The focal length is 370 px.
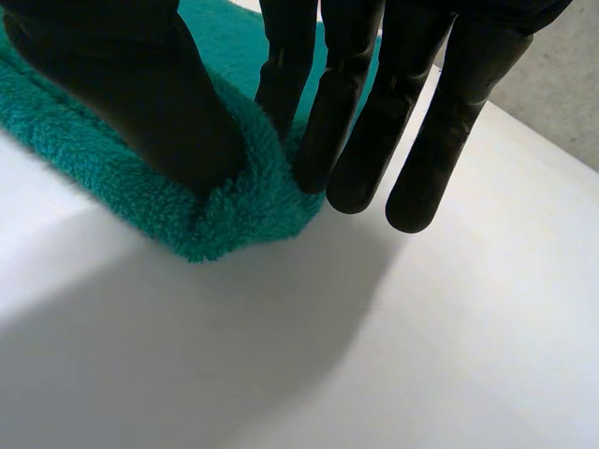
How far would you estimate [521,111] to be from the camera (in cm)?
55.2

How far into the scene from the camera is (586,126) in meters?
0.518

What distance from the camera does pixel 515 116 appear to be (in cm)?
55.7

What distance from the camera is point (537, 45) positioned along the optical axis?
513 millimetres

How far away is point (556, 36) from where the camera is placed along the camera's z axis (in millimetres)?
499

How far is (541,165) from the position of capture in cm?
43.4

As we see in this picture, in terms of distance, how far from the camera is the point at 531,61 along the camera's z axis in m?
0.523

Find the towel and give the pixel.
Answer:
(242, 206)

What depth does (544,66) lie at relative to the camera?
20.37 inches
